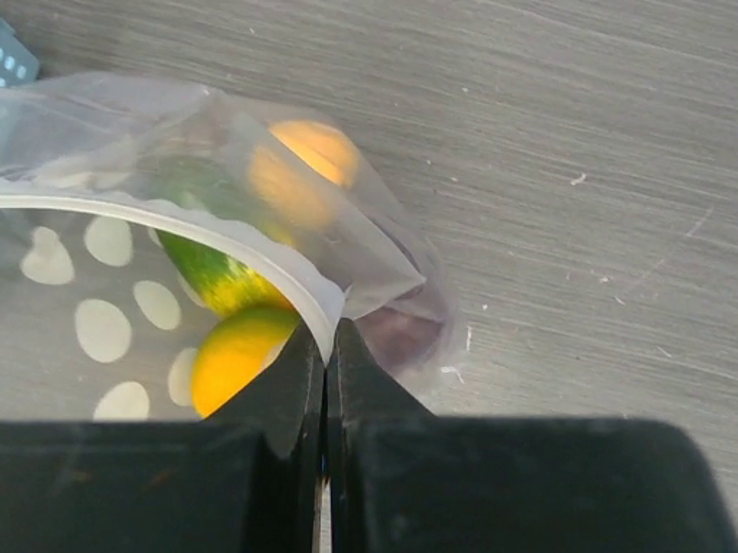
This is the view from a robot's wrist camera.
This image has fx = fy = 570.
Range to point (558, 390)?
It's 404 mm away.
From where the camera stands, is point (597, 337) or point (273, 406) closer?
That's point (273, 406).
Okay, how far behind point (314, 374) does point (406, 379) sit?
280 mm farther.
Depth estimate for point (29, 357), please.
The depth is 371 mm.
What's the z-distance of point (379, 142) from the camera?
Looks like 393 mm.
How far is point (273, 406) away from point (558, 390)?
I'd say 353 mm.
